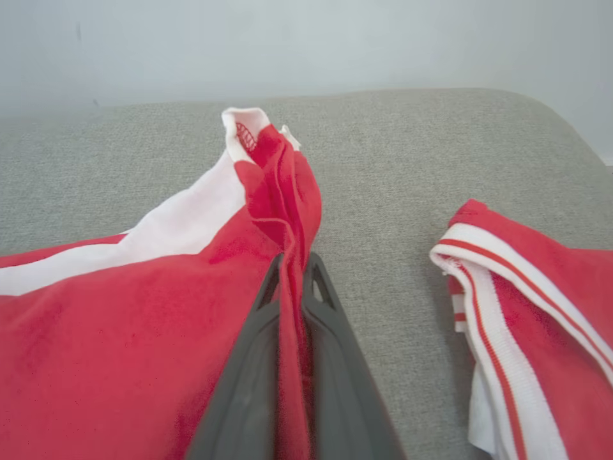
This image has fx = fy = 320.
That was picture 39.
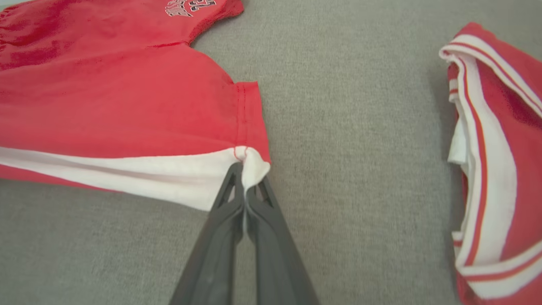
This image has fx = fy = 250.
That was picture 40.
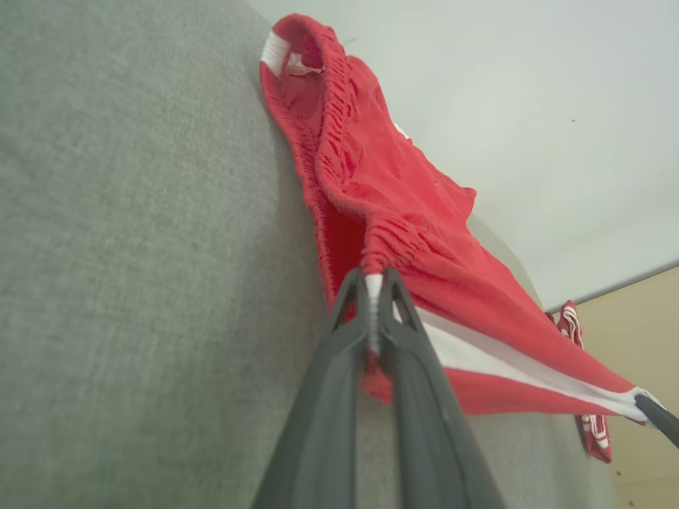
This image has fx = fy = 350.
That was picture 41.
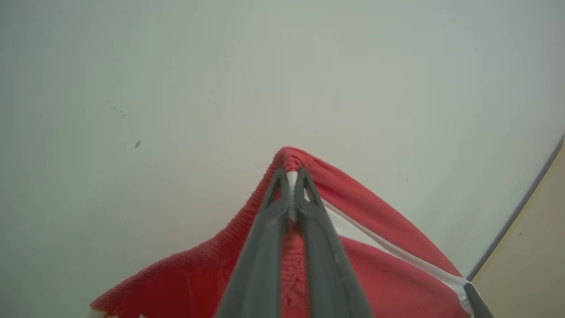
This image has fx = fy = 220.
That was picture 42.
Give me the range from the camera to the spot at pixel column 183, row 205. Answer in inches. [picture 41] I'd say 4.9 in.
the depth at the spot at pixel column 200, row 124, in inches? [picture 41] Its depth is about 5.9 in.
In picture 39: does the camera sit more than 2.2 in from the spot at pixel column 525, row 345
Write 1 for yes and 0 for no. 1
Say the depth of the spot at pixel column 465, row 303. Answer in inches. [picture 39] I'd say 5.3 in.
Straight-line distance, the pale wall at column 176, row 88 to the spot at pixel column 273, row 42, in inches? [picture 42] Best guess: 6.0 in.
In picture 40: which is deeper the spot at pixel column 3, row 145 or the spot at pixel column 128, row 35 Probably the spot at pixel column 128, row 35.
